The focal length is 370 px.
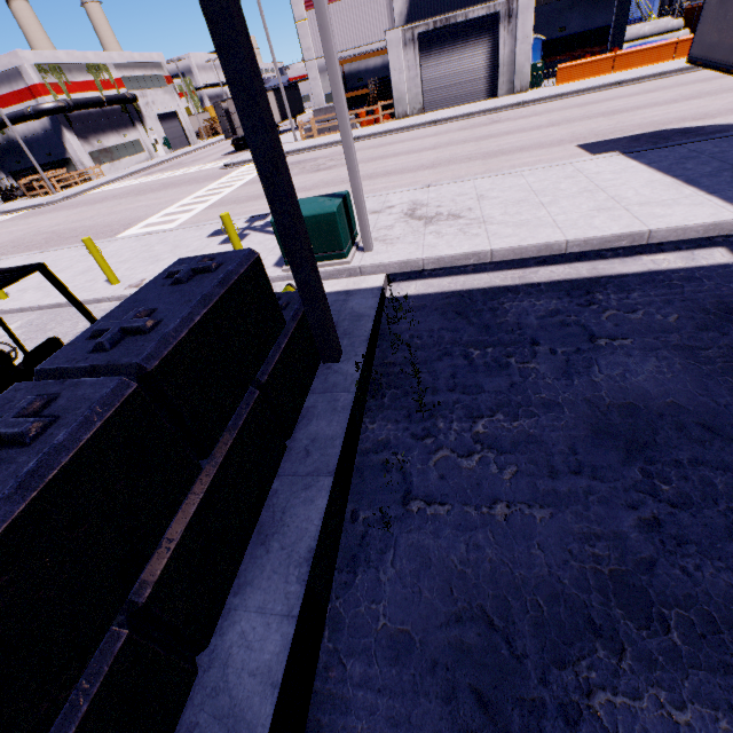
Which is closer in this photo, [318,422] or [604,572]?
[604,572]

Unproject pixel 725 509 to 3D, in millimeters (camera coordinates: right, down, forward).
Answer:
(3266, 1297, 3334)

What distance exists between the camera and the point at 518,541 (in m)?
3.49

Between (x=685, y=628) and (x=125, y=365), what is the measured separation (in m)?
4.49

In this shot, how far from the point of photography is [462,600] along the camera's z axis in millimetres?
3234

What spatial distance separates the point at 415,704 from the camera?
2.80m

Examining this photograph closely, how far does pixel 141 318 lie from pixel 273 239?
7659mm

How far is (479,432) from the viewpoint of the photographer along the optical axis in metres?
4.46

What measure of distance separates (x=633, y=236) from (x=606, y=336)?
2.29m

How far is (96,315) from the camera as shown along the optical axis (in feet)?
27.3

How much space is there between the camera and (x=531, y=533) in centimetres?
352

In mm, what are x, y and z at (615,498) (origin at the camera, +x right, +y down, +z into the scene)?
(2441, 1296, 3592)

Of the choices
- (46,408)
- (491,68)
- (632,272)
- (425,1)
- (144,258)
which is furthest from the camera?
(425,1)

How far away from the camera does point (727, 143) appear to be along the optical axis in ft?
28.2

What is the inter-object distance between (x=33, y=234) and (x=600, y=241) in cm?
2669

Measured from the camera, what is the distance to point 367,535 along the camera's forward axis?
383 centimetres

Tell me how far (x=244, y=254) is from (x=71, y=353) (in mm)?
1679

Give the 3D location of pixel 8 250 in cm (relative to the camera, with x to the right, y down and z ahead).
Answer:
(-1735, -564, 1777)

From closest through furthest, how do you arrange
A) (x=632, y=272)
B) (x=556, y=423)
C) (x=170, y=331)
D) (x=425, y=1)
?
1. (x=170, y=331)
2. (x=556, y=423)
3. (x=632, y=272)
4. (x=425, y=1)

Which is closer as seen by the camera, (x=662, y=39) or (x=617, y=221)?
(x=617, y=221)

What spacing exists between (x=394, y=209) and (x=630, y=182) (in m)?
5.28

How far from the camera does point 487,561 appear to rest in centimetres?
342
